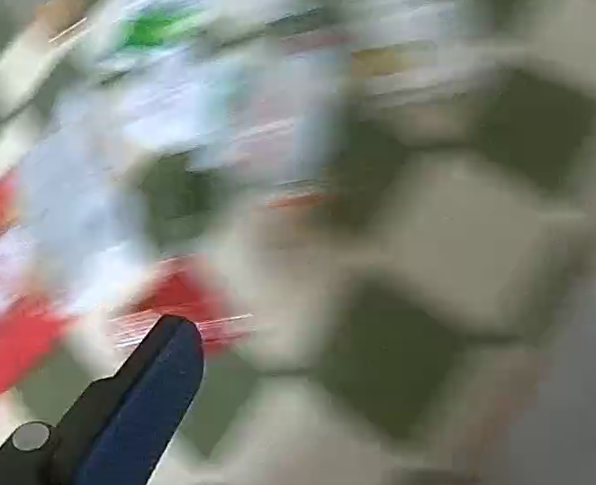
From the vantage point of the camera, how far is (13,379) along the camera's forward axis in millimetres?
346

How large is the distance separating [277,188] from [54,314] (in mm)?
178

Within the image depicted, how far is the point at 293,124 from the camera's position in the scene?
0.33 metres

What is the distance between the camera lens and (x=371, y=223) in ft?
0.97

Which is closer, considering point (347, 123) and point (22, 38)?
point (347, 123)

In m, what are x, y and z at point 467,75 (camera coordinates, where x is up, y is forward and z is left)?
(0.098, 0.303, -0.099)

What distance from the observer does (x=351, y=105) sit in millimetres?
322

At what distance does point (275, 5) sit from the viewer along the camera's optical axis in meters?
0.37

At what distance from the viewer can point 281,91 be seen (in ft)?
1.12

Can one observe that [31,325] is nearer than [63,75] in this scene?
Yes

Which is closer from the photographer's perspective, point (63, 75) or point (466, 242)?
point (466, 242)

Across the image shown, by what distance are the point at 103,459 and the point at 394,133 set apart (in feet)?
0.86

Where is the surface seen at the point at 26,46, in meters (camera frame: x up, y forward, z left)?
(0.163, 0.443, 0.258)

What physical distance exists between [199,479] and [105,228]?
6.60 inches

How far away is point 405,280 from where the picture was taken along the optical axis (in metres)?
0.28

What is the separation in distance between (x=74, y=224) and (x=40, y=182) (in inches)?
2.14

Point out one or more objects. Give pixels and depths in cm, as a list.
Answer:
- green-and-white checked cloth (450,231): 28.1 cm

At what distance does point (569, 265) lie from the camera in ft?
0.85
